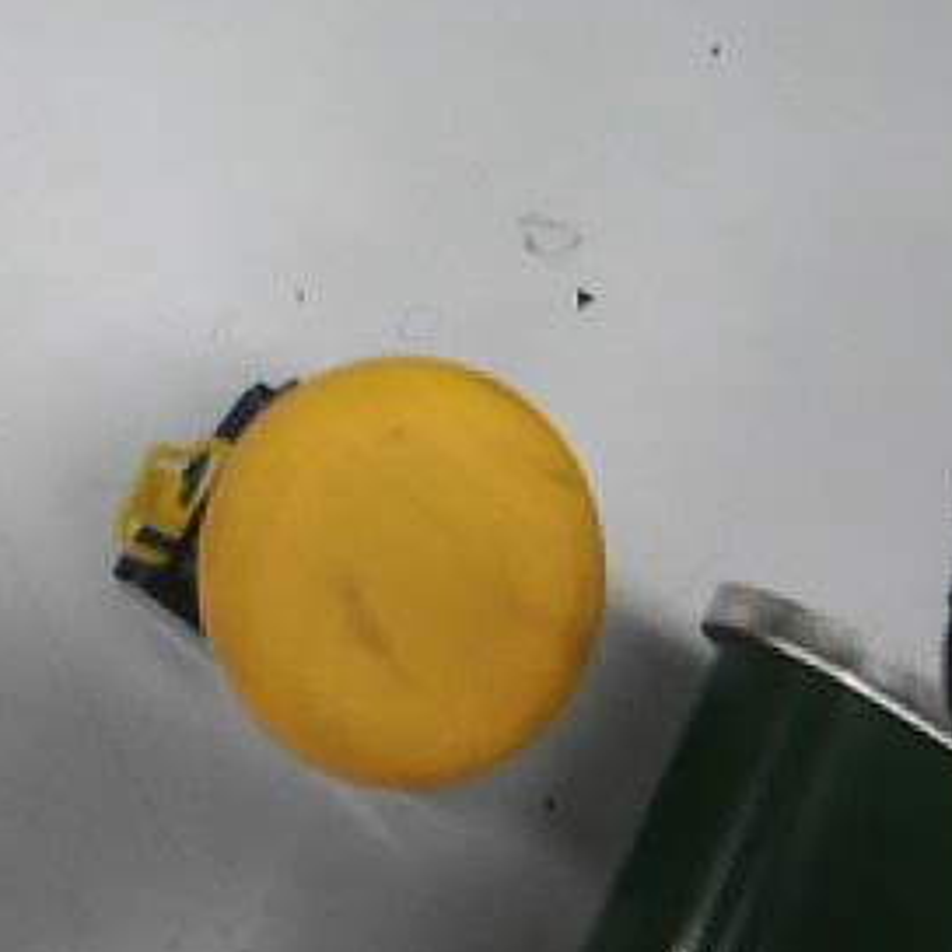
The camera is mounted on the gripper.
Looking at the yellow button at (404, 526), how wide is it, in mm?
Something like 38 mm.
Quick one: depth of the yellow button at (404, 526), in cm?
Roughly 15.9 cm from the viewpoint.
